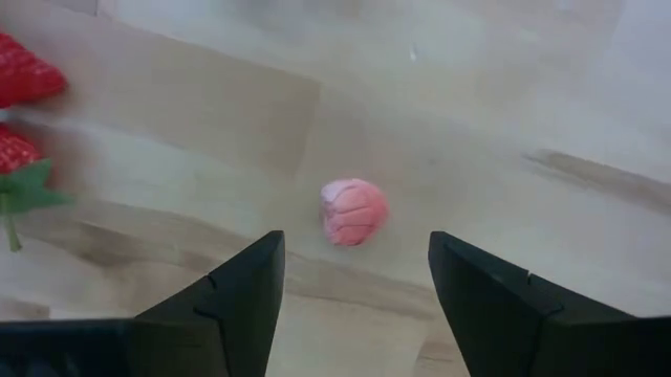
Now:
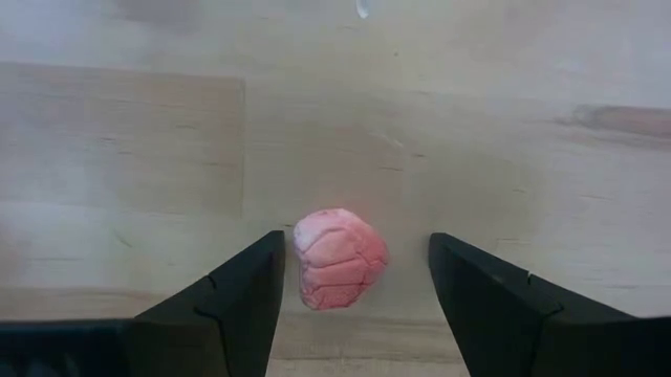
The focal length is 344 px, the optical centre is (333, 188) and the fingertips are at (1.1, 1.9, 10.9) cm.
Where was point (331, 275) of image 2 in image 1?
[350, 218]
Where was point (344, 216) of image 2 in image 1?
[361, 182]
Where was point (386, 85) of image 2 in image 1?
[416, 108]
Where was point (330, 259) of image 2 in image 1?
[350, 206]
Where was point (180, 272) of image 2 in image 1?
[238, 214]
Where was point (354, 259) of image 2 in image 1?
[366, 207]
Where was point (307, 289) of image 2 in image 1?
[333, 229]
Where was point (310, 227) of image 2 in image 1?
[336, 186]
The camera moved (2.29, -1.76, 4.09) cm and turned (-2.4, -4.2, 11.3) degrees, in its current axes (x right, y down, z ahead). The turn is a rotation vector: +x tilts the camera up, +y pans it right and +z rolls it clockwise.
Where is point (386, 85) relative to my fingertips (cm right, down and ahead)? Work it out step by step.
Same point in image 1: (416, 108)
Lens distortion: small
Without the rotation = (416, 108) rotated by (2.4, 4.2, -11.3) degrees = (425, 73)
Parallax in x = 425 − 386 = 39 px
Pixels from centre = 425 − 333 = 92 px
Depth = (focal length × move right − pixels from centre × move ahead) / parallax = (344 × 2.29 − 92 × 4.09) / 39 = (787.76 − 376.28) / 39 = 411.48 / 39 = 10.6 cm
Right of the camera = (x − centre x) × depth / focal length = (386 − 333) × 10.6 / 344 = 1.6 cm
Down from the camera = (y − centre y) × depth / focal length = (85 − 188) × 10.6 / 344 = -3.2 cm
Offset = (right, down, depth) − fingertips = (1.6, -3.2, 10.6) − (1.1, 1.9, 10.9) = (0.5, -5.1, -0.3) cm
Between the fingers? no
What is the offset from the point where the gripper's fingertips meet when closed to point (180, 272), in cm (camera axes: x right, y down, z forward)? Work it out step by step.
Same point in image 1: (238, 214)
Lens distortion: small
Without the rotation = (238, 214) rotated by (2.4, 4.2, -11.3) degrees = (270, 215)
Parallax in x = 270 − 180 = 90 px
Pixels from centre = 270 − 333 = -63 px
Depth = (focal length × move right − pixels from centre × move ahead) / parallax = (344 × 2.29 − (-63) × 4.09) / 90 = (787.76 − (-257.67)) / 90 = 1045.43 / 90 = 11.6 cm
Right of the camera = (x − centre x) × depth / focal length = (180 − 333) × 11.6 / 344 = -5.2 cm
Down from the camera = (y − centre y) × depth / focal length = (272 − 188) × 11.6 / 344 = 2.8 cm
Offset = (right, down, depth) − fingertips = (-5.2, 2.8, 11.6) − (1.1, 1.9, 10.9) = (-6.3, 0.9, 0.7) cm
Between the fingers? no
